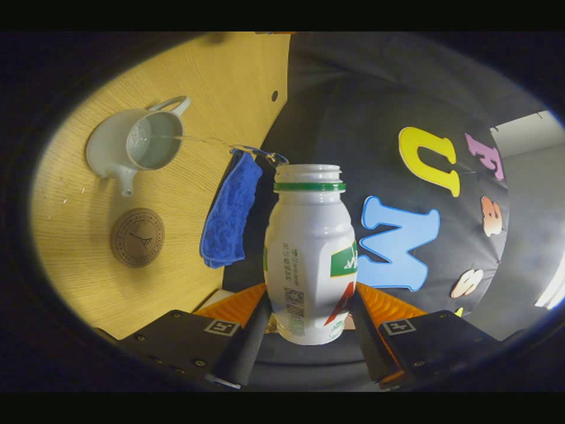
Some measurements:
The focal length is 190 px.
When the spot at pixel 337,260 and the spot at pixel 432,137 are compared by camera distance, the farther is the spot at pixel 432,137.
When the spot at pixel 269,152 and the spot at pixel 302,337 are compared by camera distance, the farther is the spot at pixel 269,152.
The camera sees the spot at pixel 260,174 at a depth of 509 mm.
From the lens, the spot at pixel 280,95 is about 511 mm away.
